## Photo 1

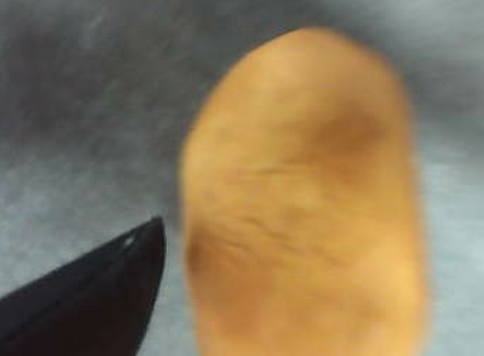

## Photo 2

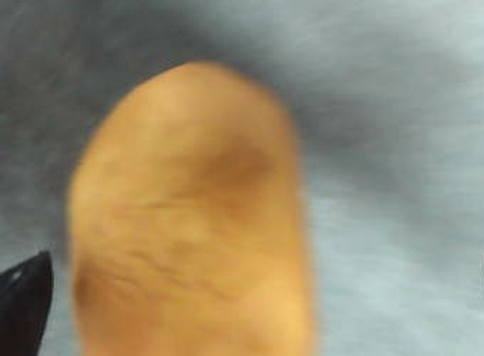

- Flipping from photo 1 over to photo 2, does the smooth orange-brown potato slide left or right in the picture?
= left
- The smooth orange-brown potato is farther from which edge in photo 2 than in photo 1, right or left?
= right
